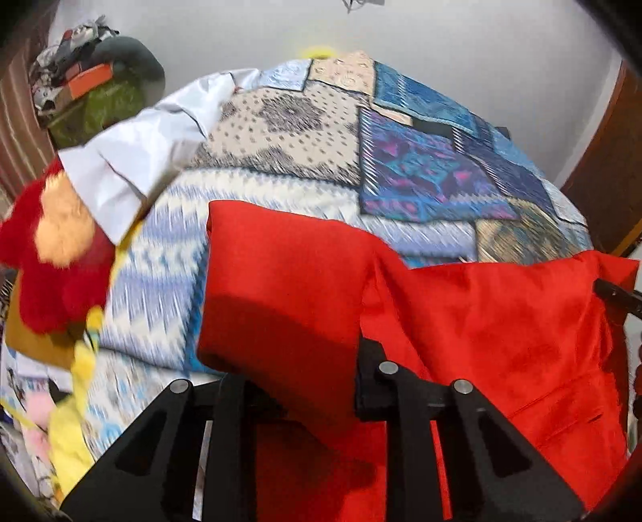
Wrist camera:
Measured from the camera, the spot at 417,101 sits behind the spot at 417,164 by 0.084 metres.
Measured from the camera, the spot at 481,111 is 1.079 metres away.
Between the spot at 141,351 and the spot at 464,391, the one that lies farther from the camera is the spot at 141,351.
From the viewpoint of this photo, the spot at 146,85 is 0.871 metres away.
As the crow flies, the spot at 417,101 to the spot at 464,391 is 0.551 metres.
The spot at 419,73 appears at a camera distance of 0.958 metres.
